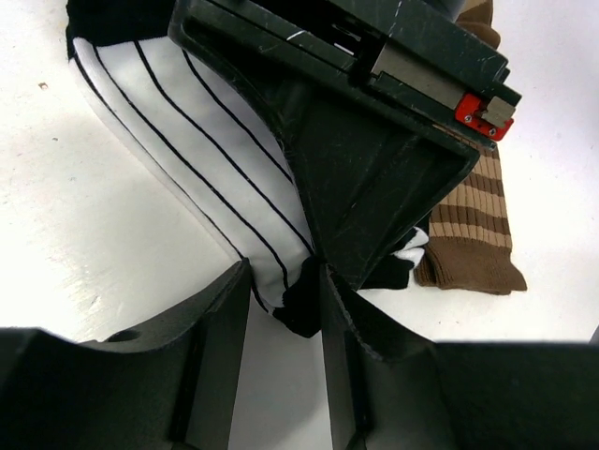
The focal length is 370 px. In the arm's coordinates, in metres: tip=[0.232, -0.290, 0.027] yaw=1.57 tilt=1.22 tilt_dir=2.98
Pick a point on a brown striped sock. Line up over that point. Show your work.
Brown striped sock: pixel (469, 248)
Where the gripper would land: (274, 275)
Error right in the image ≈ 0.115 m
Error up in the image ≈ 0.024 m
Image right, in the arm's axes = (cos(yaw), sin(yaw)) = (cos(1.57), sin(1.57)) = (0.001, 1.000)
Image up, in the arm's axes = (-sin(yaw), cos(yaw)) = (-1.000, 0.001)
Move = error right × image right + error up × image up = 0.115 × (0.001, 1.000) + 0.024 × (-1.000, 0.001) = (-0.024, 0.115) m
Target = tip + move = (0.232, -0.290) + (-0.024, 0.115) = (0.208, -0.175) m
Length of the move = √((-0.024)² + 0.115²) = 0.117 m
Lined up before moving (within 0.02 m)? 0.117 ≥ 0.02, so no
